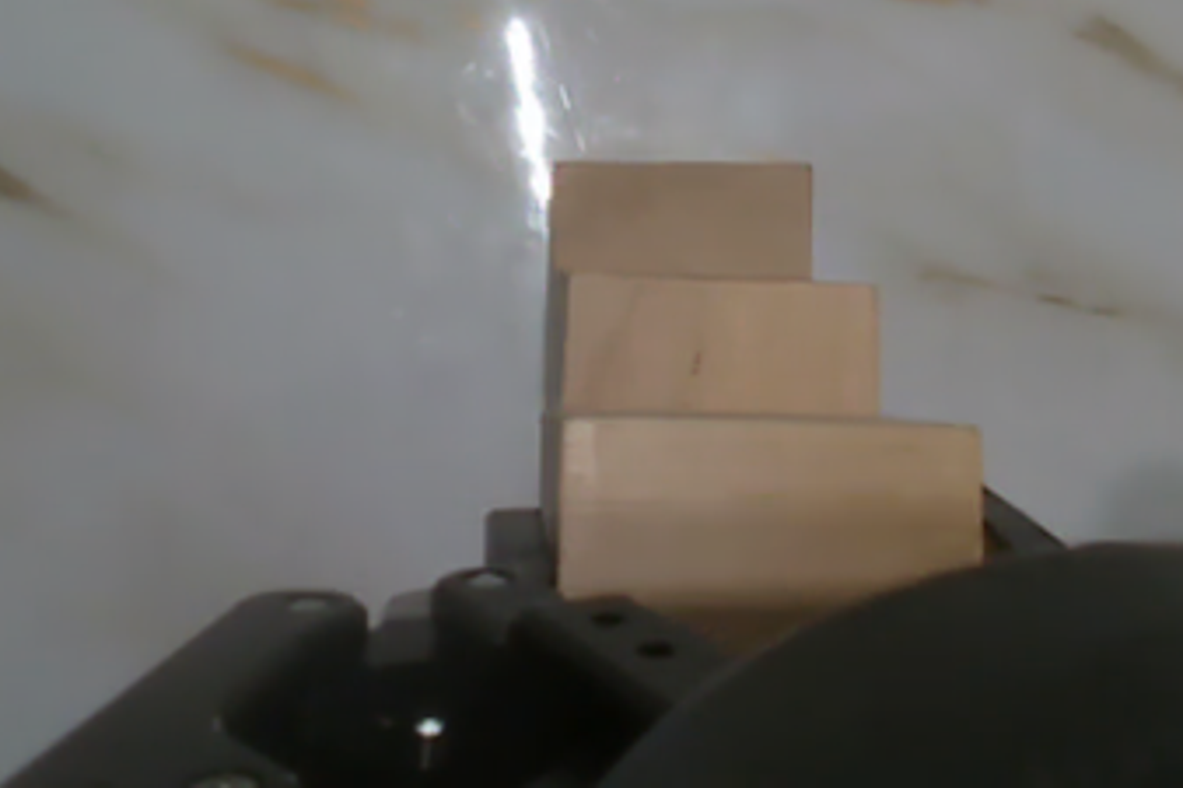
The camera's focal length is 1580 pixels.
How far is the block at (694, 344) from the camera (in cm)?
23.9
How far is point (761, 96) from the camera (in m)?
0.34
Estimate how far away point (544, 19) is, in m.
0.35
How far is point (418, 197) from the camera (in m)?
0.34
